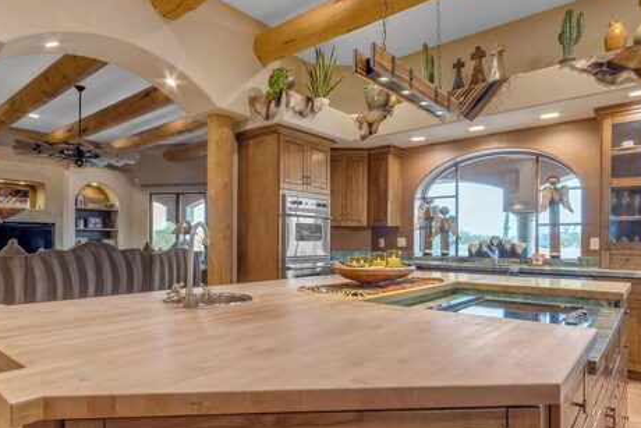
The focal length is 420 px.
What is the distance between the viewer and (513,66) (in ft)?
15.6

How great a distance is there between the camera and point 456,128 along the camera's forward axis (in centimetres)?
502

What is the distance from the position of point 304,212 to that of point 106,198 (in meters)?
6.52

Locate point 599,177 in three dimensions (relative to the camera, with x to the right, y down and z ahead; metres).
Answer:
(2.80, -0.35, 4.45)

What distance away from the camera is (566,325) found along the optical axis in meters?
1.44

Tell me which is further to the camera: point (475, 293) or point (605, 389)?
point (475, 293)

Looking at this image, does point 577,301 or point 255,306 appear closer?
point 255,306

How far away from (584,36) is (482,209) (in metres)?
2.07

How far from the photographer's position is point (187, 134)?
7.48m

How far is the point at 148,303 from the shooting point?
1.71 meters

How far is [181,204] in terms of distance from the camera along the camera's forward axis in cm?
902

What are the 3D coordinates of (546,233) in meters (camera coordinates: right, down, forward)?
(2.57, 0.24, 4.98)

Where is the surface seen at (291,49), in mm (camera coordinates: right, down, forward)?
(-291, -1594, 4233)

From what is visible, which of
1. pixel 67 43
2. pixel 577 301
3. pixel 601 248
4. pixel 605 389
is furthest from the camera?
pixel 601 248

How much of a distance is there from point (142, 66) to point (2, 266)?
199 centimetres

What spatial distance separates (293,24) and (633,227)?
147 inches

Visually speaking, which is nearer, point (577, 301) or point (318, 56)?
point (577, 301)

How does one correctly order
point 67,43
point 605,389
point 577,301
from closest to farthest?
1. point 605,389
2. point 577,301
3. point 67,43

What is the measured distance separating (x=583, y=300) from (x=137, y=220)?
8.81 meters

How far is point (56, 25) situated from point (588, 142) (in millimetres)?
4956

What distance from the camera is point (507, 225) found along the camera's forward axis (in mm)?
5291

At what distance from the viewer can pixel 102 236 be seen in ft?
29.6

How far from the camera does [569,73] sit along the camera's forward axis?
4012 millimetres
